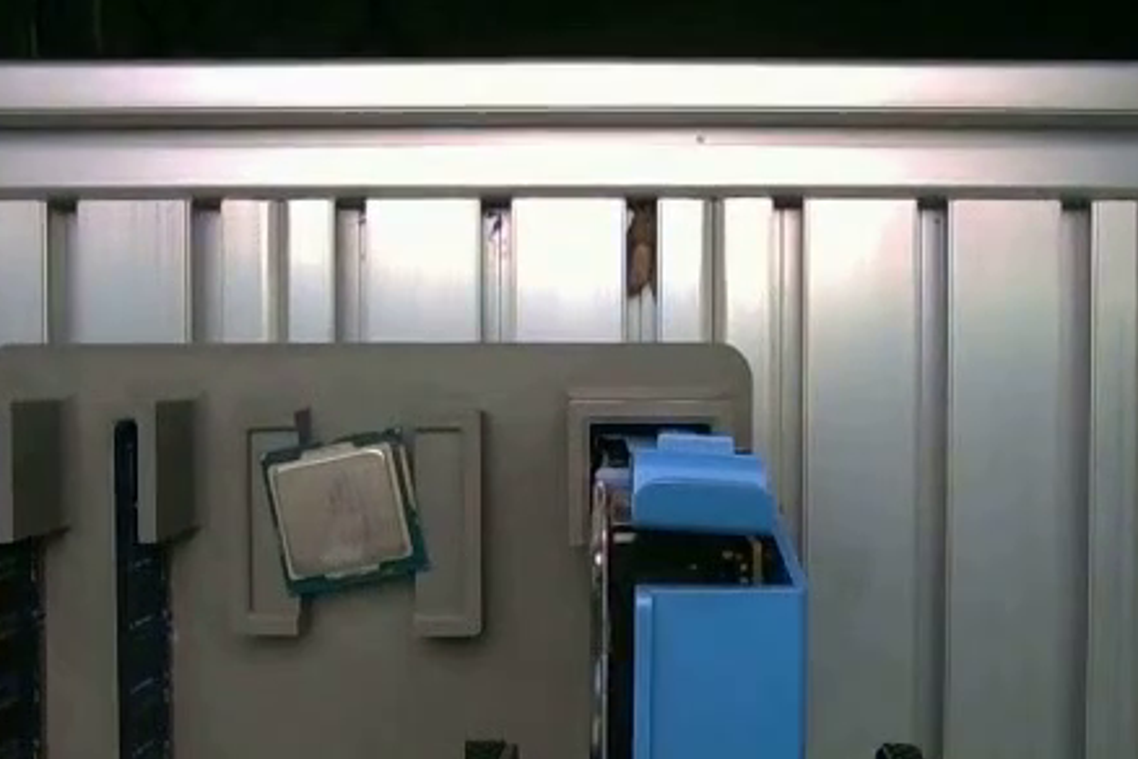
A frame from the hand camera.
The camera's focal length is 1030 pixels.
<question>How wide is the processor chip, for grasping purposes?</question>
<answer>about 36 millimeters</answer>
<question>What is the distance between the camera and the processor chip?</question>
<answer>about 261 millimeters</answer>
